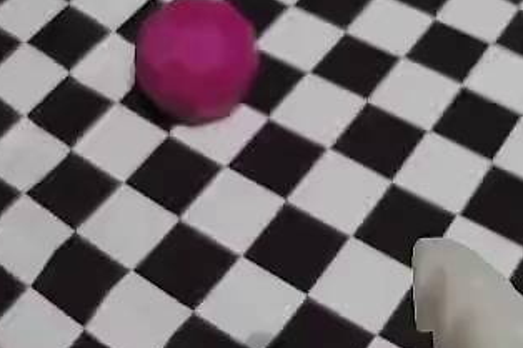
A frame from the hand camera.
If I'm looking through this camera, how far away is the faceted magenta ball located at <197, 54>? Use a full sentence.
From where the picture was taken, the faceted magenta ball located at <197, 54> is about 23.7 centimeters away.
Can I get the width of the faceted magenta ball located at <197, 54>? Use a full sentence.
The faceted magenta ball located at <197, 54> is approximately 3.3 centimeters in width.
